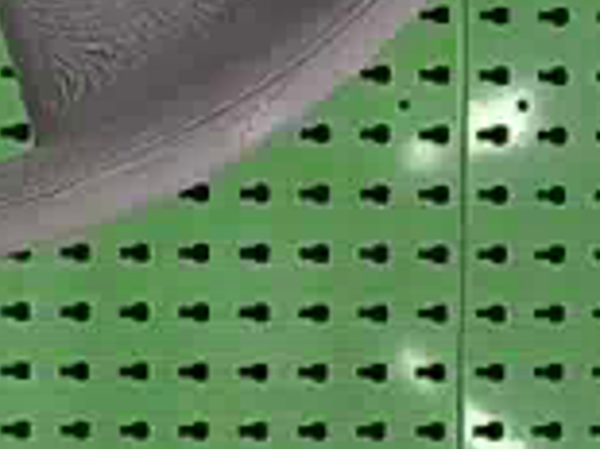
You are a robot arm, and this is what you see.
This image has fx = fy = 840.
Give me the depth of the surface at column 505, row 118. Measure in inches. Reply in plain English. -> It's 28.2 inches away.
Give me the depth of the surface at column 563, row 40. Measure in inches. Reply in plain English. -> It's 28.3 inches away.
Give me the depth of the surface at column 481, row 141. Measure in inches. Reply in plain English. -> It's 28.2 inches away.
Give me the depth of the surface at column 559, row 59. Measure in inches. Reply in plain English. -> It's 28.3 inches away.
Give me the depth of the surface at column 257, row 195. Measure in inches. Reply in plain English. -> It's 27.8 inches away.
Give me the depth of the surface at column 110, row 443. Measure in inches. Reply in plain English. -> It's 27.2 inches away.
